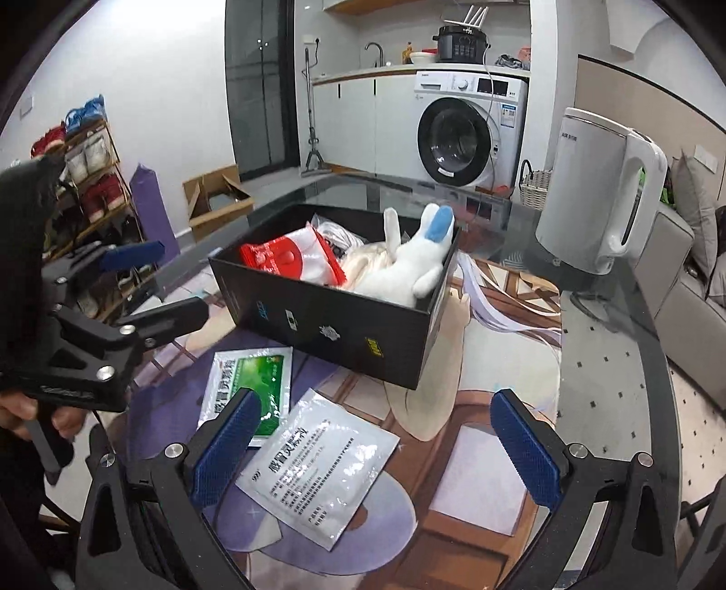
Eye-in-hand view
Q: From the camera's point of view, which is nearer: the red-and-white packet or the surface at (463, 151)? If something is missing from the image, reply "NOT_FOUND".
A: The red-and-white packet.
Q: I need to know which is nearer the camera, the surface at (507, 253) or the surface at (265, 358).
A: The surface at (265, 358).
Q: What's the distance from my viewpoint to the white kettle (inches)? If something is missing from the image, reply "NOT_FOUND".
A: About 9.9 in.
Q: The silver-white sachet @ (317, 467) or the surface at (244, 349), farther from camera? If something is missing from the image, reply "NOT_FOUND".
A: The surface at (244, 349).
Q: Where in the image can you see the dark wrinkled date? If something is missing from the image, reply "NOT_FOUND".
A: NOT_FOUND
Q: Which sits closer to the camera, the surface at (464, 171) or the surface at (338, 149), in this frame?
A: The surface at (464, 171).
Q: Does this frame include the black box?
A: Yes.
